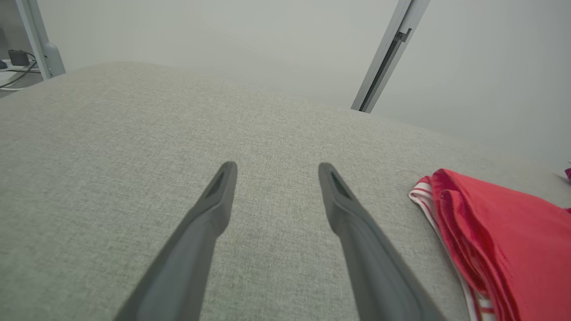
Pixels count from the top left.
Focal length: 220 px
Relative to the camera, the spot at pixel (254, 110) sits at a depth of 30.7 centimeters.
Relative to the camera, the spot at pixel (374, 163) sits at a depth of 25.7 centimeters.
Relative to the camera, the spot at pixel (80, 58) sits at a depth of 67.8 centimeters.
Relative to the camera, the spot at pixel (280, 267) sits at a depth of 14.3 centimeters.
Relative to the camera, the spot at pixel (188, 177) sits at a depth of 18.3 centimeters.
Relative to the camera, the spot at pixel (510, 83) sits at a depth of 61.4 centimeters.
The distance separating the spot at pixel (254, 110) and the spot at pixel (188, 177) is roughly 15.3 centimeters.
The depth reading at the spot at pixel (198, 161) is 20.0 centimeters.
